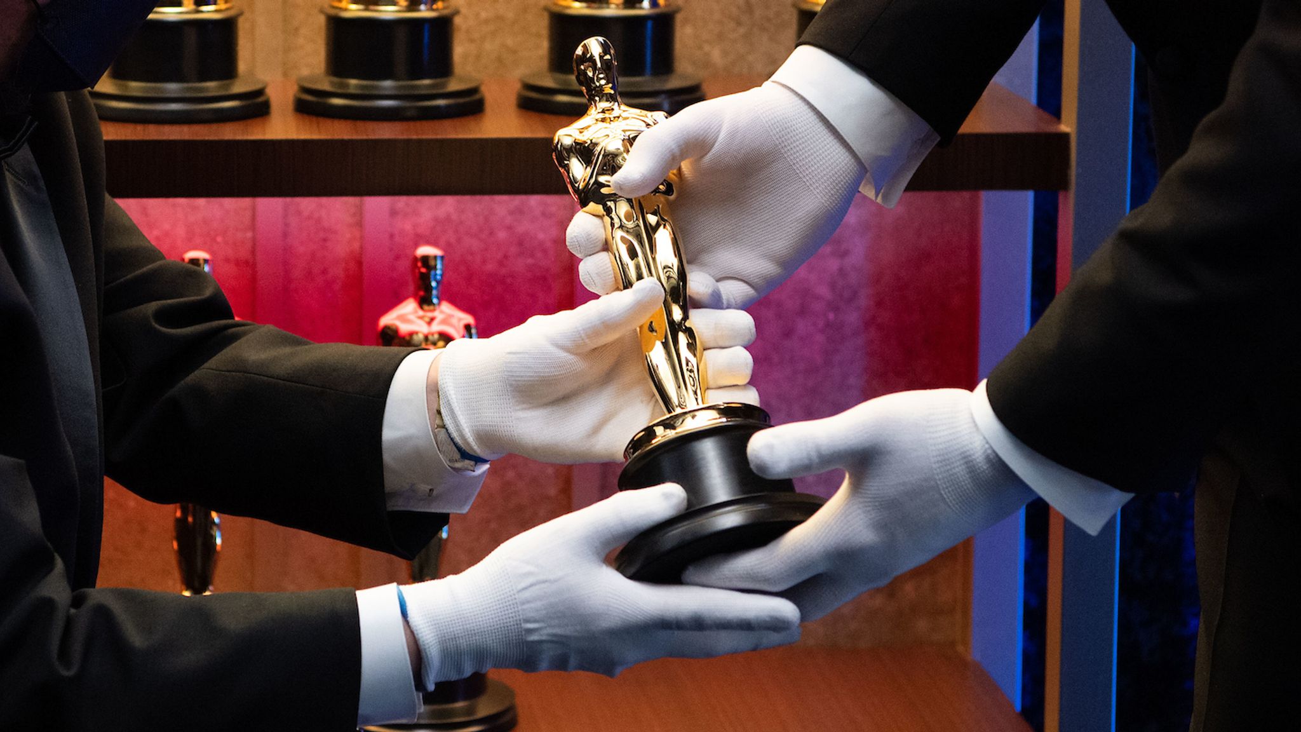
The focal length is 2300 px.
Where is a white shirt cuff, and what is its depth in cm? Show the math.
Location: (861, 119)
Opposite edges: (795, 48), (913, 172)
Apparent size = √((913 - 795)² + (172 - 48)²) = 171 px
Physical size ≈ 11.7 cm
Depth = focal length × physical size / apparent size = 2300 × 11.7 / 171 = 157.4 cm
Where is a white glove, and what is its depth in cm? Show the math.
Location: (582, 602)
Opposite edges: (410, 610), (789, 602)
Apparent size = √((789 - 410)² + (610 - 602)²) = 379 px
Physical size ≈ 22.3 cm
Depth = focal length × physical size / apparent size = 2300 × 22.3 / 379 = 135.3 cm
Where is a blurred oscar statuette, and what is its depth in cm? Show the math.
Location: (670, 354)
Opposite edges: (584, 42), (725, 550)
Apparent size = √((725 - 584)² + (550 - 42)²) = 527 px
Physical size ≈ 32.6 cm
Depth = focal length × physical size / apparent size = 2300 × 32.6 / 527 = 142.3 cm
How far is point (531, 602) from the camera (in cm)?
135.4
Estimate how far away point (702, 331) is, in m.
1.527
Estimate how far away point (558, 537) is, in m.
1.349
